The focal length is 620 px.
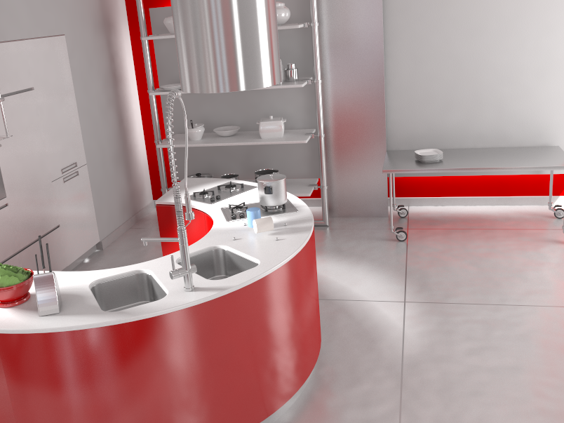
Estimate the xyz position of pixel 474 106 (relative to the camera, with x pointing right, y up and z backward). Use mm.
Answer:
(1792, 975, -5829)

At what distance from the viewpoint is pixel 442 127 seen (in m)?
5.95

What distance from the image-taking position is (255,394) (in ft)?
10.3

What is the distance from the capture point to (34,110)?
4930mm

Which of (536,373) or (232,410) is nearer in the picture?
(232,410)

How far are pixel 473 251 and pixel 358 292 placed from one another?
4.03 ft

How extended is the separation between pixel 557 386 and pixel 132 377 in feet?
7.51

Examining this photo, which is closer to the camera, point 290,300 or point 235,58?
point 290,300

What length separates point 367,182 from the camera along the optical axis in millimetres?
6202

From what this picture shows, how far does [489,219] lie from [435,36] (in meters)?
1.80

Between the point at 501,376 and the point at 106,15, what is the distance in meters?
4.84

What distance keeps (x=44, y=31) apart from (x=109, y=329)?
3.34 meters

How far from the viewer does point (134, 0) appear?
6445mm

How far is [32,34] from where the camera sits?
490cm

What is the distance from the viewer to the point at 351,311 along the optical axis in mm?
4452

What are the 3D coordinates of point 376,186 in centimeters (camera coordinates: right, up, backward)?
(93, 25, -619)

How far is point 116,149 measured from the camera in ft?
20.6

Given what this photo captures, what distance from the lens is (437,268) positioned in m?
5.04

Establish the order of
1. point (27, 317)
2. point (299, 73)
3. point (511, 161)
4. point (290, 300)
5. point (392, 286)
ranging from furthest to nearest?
point (299, 73), point (511, 161), point (392, 286), point (290, 300), point (27, 317)

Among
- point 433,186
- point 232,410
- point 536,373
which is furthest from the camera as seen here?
point 433,186

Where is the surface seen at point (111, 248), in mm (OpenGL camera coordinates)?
(-1652, -361, -6004)

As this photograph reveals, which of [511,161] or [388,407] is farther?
[511,161]

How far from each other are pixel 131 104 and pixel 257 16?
3.36 meters
